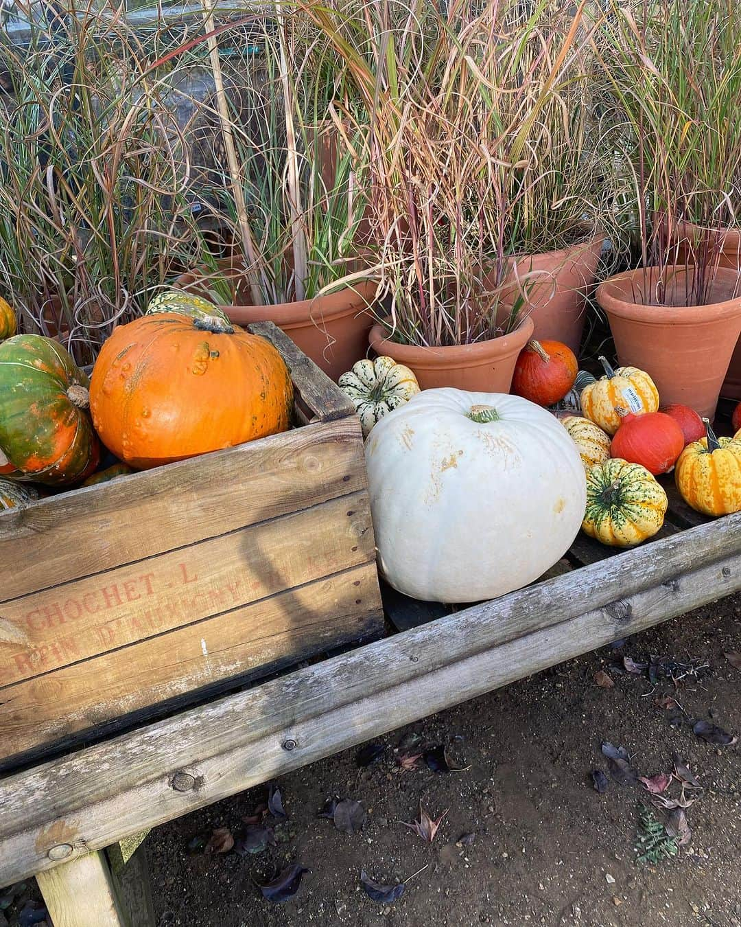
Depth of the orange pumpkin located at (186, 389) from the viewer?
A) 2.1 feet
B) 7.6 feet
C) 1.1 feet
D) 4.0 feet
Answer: D
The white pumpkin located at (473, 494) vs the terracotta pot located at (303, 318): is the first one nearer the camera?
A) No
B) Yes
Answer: B
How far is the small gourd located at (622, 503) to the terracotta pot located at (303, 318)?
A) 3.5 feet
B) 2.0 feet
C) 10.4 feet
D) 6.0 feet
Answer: B
